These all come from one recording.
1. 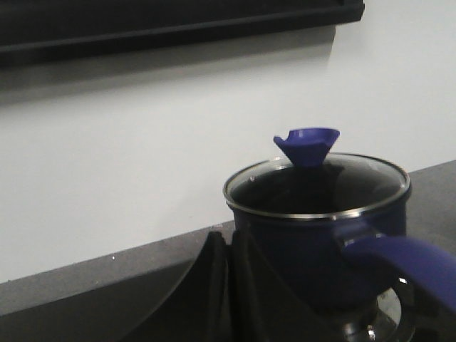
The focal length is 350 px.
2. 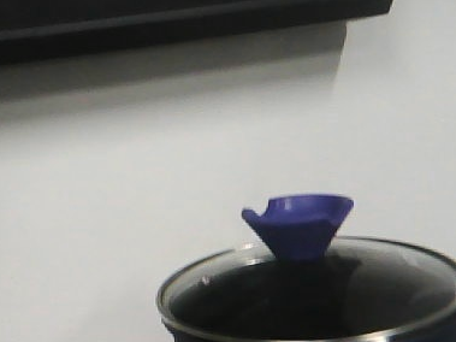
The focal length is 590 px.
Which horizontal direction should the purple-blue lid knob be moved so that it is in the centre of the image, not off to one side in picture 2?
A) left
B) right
A
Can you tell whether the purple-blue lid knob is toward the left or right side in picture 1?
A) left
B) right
B
